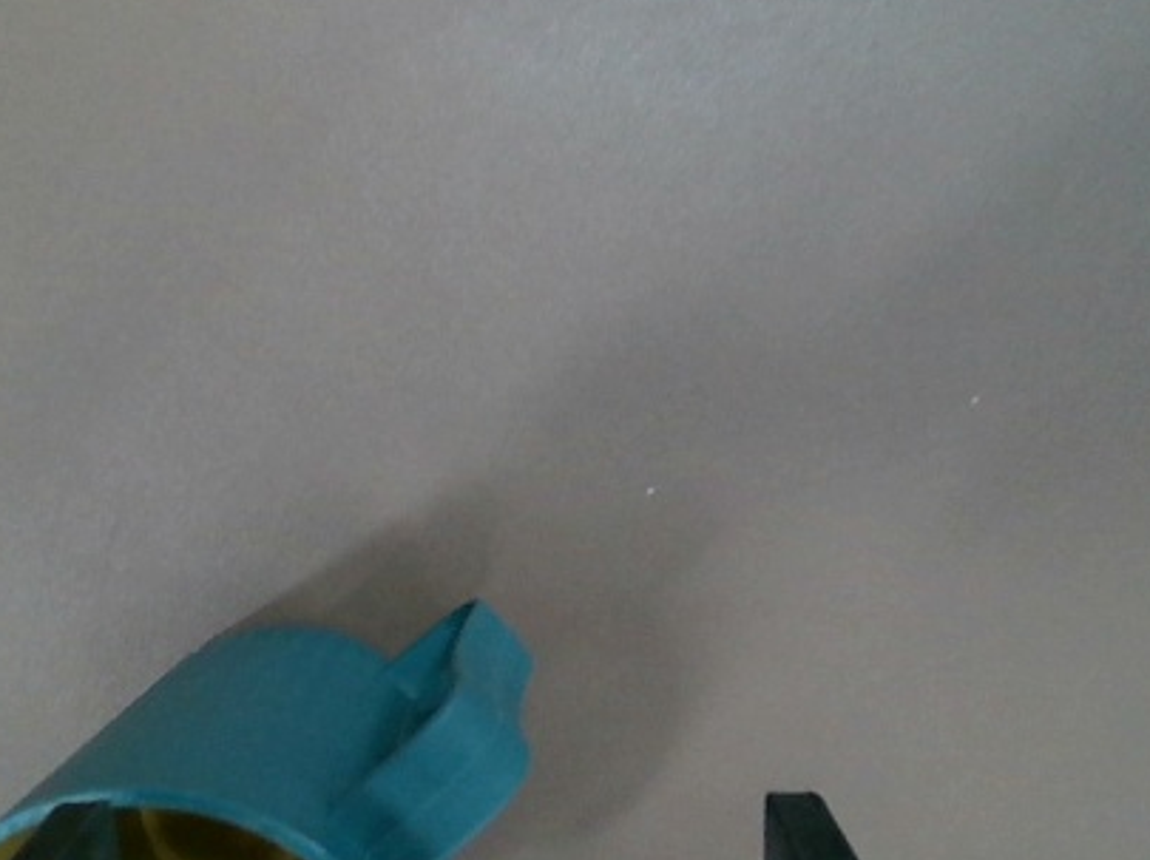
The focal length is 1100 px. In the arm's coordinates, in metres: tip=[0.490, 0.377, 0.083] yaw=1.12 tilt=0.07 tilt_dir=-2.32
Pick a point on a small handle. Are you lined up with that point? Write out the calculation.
Small handle: pixel (435, 793)
Where the gripper would land: (443, 815)
Gap right in the image ≈ -0.001 m
Gap up in the image ≈ 0.003 m
Image right, in the arm's axes = (cos(yaw), sin(yaw)) = (cos(1.12), sin(1.12)) = (0.436, 0.900)
Image up, in the arm's axes = (-sin(yaw), cos(yaw)) = (-0.900, 0.436)
Move = gap right × image right + gap up × image up = -0.001 × (0.436, 0.900) + 0.003 × (-0.900, 0.436) = (-0.003, 0.000) m
Target = tip + move = (0.490, 0.377) + (-0.003, 0.000) = (0.487, 0.377) m
Distance to move = √((-0.003)² + 0.000²) = 0.003 m
Lined up (within 0.02 m)? 0.003 < 0.02, so yes
